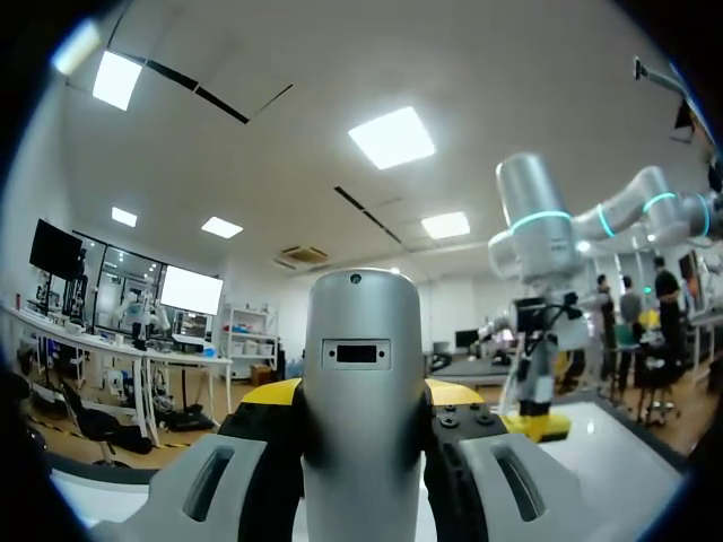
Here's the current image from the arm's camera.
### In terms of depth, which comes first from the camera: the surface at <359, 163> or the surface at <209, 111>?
The surface at <209, 111> is closer.

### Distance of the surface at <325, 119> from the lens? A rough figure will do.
1.7 metres from the camera.

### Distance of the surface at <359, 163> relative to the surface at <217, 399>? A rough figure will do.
Looks like 3.4 metres.

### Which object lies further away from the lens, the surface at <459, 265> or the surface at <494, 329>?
The surface at <459, 265> is deeper.

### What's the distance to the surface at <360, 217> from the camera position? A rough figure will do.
Depth: 3.3 metres.

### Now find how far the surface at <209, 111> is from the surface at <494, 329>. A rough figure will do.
About 2.9 metres apart.

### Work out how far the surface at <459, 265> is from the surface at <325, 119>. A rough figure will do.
3.9 metres or so.

